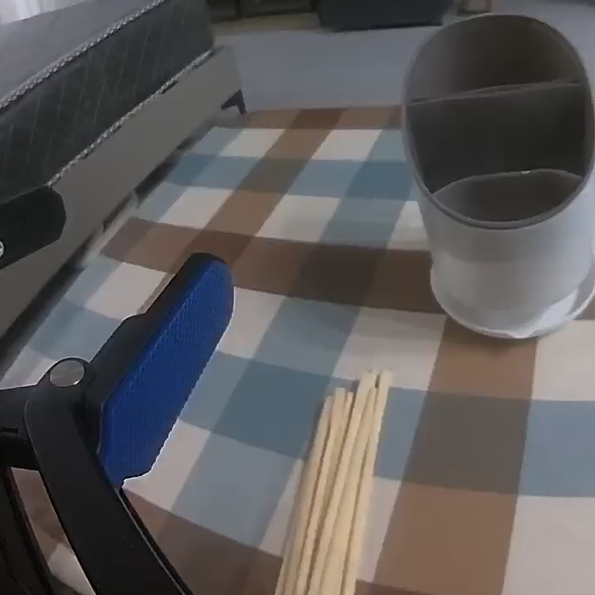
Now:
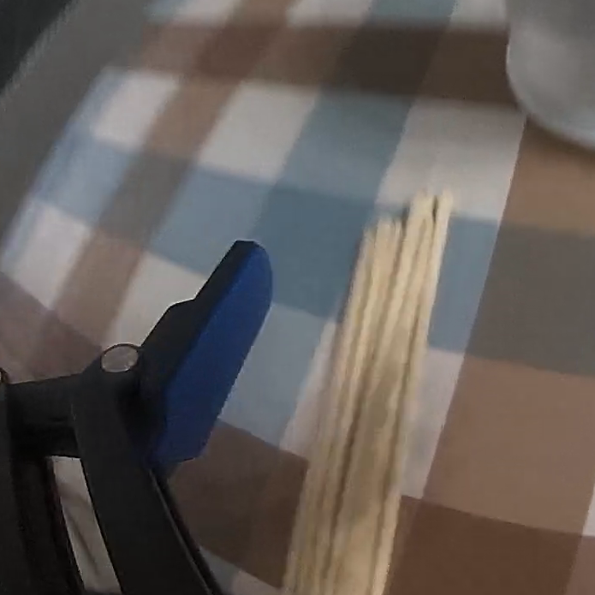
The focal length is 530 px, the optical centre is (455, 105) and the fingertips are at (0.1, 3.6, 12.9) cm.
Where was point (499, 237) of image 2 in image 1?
[426, 401]
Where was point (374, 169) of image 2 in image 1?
[331, 353]
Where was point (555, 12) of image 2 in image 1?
[461, 245]
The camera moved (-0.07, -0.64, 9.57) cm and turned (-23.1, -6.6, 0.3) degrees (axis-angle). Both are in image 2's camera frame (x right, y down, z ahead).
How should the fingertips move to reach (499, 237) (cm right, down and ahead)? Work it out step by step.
In image 1: (426, 401)
Lens distortion: too large to triangulate
Depth: about 23.3 cm
Right of the camera = (x - centre x) * depth / focal length = (499 - 455) * 23.3 / 530 = 1.9 cm
Down from the camera = (y - centre y) * depth / focal length = (237 - 105) * 23.3 / 530 = 5.8 cm
From the fingertips = (right, down, depth) - fingertips = (1.9, 5.8, 23.3) - (0.1, 3.6, 12.9) = (1.8, 2.2, 10.4) cm
Would closing now pinch that exact spot? no
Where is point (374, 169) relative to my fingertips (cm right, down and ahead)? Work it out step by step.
In image 1: (331, 353)
Lens distortion: too large to triangulate
Depth: about 27.0 cm
Right of the camera = (x - centre x) * depth / focal length = (374 - 455) * 27.0 / 530 = -4.1 cm
Down from the camera = (y - centre y) * depth / focal length = (169 - 105) * 27.0 / 530 = 3.3 cm
From the fingertips = (right, down, depth) - fingertips = (-4.1, 3.3, 27.0) - (0.1, 3.6, 12.9) = (-4.2, -0.3, 14.1) cm
Would closing now pinch that exact spot? no
